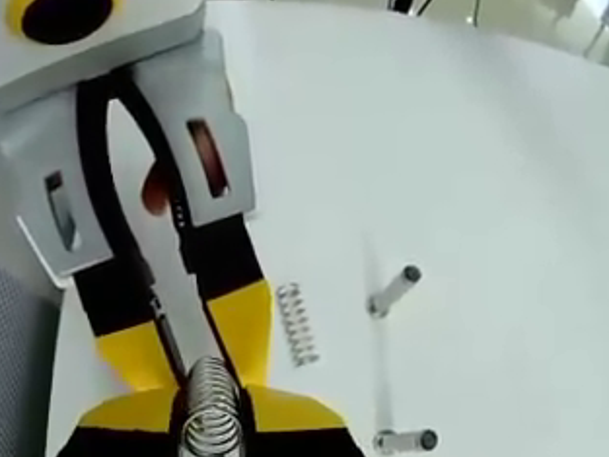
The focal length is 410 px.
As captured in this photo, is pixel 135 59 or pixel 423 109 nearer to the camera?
pixel 135 59

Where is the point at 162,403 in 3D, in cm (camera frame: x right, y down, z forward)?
(-3.5, 4.6, 9.6)

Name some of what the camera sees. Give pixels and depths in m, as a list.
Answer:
- loose spring (298,327): 0.260 m

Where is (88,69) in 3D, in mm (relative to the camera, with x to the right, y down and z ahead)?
(-60, -47, 100)

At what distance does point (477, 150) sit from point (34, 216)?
0.38m

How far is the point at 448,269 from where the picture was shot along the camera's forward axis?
306 millimetres

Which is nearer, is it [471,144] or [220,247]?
[220,247]

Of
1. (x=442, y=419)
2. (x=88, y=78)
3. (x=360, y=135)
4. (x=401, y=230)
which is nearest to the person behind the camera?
(x=88, y=78)

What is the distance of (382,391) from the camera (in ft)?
0.82

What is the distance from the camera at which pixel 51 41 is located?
0.245 ft

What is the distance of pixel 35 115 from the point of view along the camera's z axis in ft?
0.34

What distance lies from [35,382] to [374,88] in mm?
394

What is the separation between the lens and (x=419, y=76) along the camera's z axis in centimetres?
42.1

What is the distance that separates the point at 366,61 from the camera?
1.372 ft

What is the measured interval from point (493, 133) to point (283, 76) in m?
0.23

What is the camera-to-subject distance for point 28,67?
83mm

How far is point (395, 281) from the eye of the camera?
23.7 cm

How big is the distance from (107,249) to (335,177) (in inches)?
9.24
